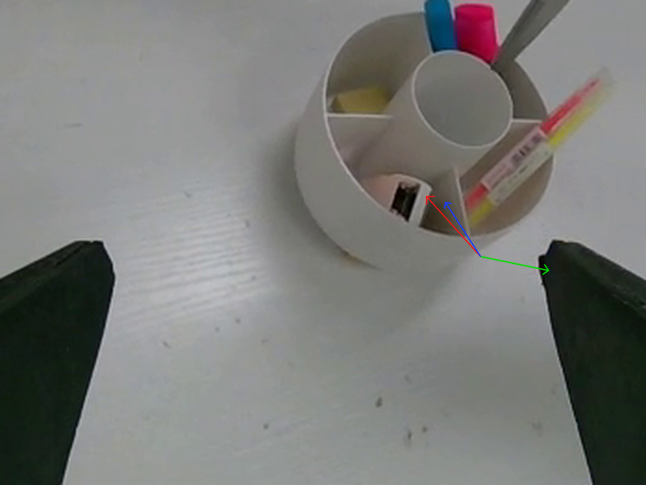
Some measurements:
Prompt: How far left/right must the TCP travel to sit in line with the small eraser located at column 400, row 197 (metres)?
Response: 0.032 right

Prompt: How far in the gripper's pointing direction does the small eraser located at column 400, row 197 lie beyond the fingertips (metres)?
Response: 0.162

